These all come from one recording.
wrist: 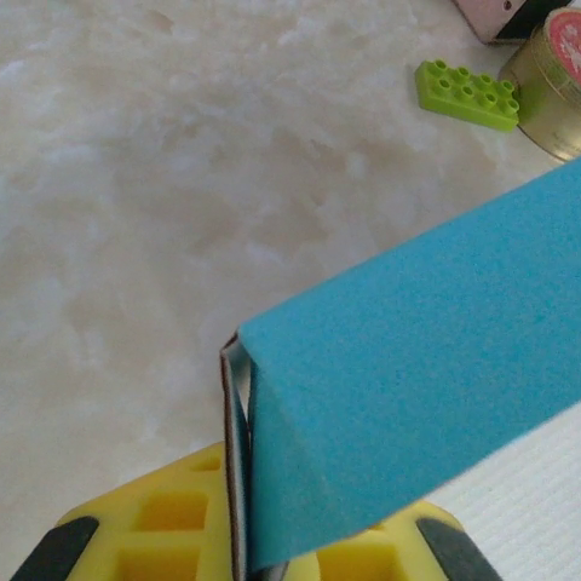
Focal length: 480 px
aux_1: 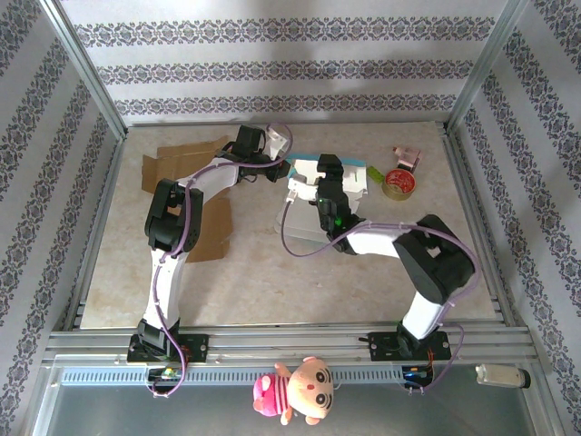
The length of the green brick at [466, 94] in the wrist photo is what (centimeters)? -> Approx. 6.6cm
